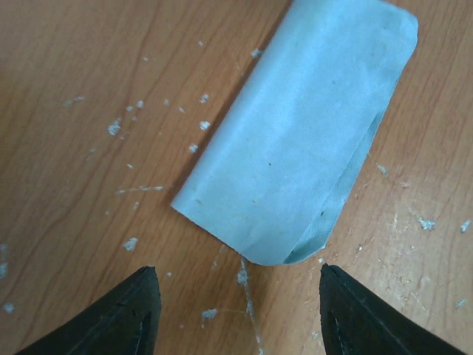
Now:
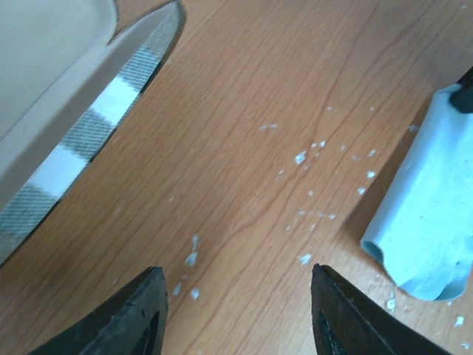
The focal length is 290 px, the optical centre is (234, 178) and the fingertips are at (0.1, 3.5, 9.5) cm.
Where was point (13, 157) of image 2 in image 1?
out of view
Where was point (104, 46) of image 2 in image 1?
out of view
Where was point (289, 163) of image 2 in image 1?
[101, 137]
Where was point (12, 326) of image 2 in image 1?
out of view
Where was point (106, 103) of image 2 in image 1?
out of view
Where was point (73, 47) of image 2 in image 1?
out of view
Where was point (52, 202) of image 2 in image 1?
out of view
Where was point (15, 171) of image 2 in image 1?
out of view
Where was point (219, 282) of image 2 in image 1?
[35, 290]
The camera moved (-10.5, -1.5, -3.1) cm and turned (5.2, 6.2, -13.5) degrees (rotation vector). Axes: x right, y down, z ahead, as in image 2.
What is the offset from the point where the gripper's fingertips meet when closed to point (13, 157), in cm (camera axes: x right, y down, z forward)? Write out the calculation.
In image 1: out of view, so can't triangulate
Depth ≈ 13.6 cm
Right of the camera = (x - centre x) * depth / focal length = (13 - 234) * 13.6 / 290 = -10.4 cm
Down from the camera = (y - centre y) * depth / focal length = (157 - 178) * 13.6 / 290 = -1.0 cm
Offset = (right, down, depth) - fingertips = (-10.4, -1.0, 13.6) - (0.1, 3.5, 9.5) = (-10.5, -4.5, 4.1) cm
Between the fingers? no
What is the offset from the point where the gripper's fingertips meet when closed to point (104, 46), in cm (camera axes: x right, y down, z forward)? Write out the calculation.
In image 1: out of view, so can't triangulate
Depth ≈ 15.6 cm
Right of the camera = (x - centre x) * depth / focal length = (104 - 234) * 15.6 / 290 = -7.0 cm
Down from the camera = (y - centre y) * depth / focal length = (46 - 178) * 15.6 / 290 = -7.1 cm
Offset = (right, down, depth) - fingertips = (-7.0, -7.1, 15.6) - (0.1, 3.5, 9.5) = (-7.1, -10.6, 6.1) cm
Between the fingers? no
